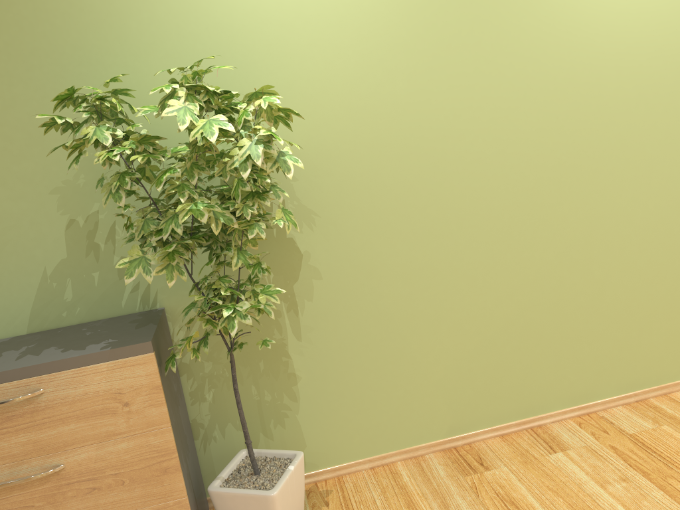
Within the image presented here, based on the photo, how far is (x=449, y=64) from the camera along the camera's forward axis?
101 inches

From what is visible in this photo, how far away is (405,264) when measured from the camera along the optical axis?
269cm

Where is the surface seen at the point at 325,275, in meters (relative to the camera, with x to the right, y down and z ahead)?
(-0.07, 0.09, 2.63)

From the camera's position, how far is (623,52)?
272cm

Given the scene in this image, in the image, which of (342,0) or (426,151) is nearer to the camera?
(342,0)

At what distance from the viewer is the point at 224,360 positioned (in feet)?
8.56

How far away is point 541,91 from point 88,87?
6.24 feet

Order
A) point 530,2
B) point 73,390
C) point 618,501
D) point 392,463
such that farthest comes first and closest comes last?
point 392,463 → point 530,2 → point 618,501 → point 73,390

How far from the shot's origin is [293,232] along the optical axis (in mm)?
2570

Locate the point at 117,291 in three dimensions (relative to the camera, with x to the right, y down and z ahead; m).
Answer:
(-0.93, 0.15, 2.47)

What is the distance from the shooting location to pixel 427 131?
261cm

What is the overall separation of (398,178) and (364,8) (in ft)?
2.38

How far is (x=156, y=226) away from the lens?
6.93 ft

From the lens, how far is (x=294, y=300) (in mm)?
2621

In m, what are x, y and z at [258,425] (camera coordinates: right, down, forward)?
(-0.37, 0.78, 2.69)

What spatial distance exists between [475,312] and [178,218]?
152 centimetres

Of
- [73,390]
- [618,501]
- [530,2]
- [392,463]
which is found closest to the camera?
[73,390]

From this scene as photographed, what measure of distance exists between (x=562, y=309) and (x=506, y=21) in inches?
54.2

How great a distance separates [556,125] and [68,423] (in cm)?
237

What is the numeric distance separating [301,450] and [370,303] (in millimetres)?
766

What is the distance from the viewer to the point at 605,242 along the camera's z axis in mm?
2868

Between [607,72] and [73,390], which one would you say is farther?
[607,72]

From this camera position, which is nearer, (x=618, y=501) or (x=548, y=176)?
(x=618, y=501)
